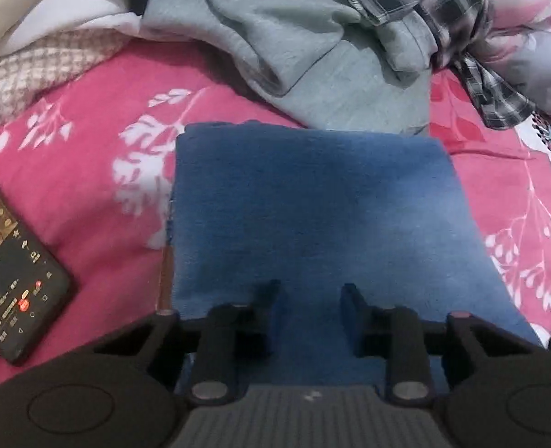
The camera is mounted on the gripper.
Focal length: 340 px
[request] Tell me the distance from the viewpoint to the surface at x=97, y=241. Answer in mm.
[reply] 207
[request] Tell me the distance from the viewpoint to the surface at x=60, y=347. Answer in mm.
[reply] 173
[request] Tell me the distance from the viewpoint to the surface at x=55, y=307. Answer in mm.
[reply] 180
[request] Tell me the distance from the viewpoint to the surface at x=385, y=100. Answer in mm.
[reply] 348
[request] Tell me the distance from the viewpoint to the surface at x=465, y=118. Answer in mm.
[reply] 396
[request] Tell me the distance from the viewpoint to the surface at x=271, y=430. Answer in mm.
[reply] 53
